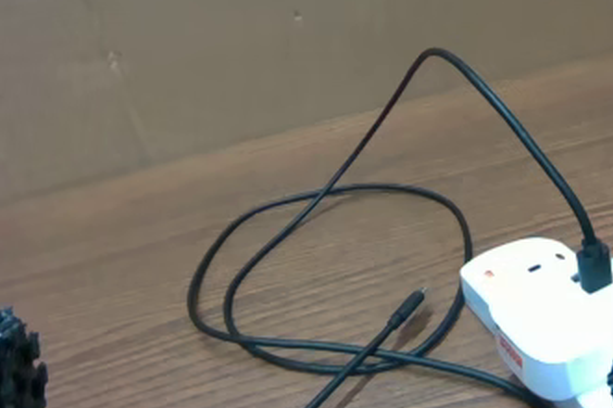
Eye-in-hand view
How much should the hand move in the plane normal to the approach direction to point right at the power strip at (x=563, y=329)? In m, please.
The sideways and vertical offset from the gripper's axis to the power strip at (x=563, y=329) is 0.094 metres to the right and 0.111 metres down.
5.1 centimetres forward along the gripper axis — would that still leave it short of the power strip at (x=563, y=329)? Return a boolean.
true
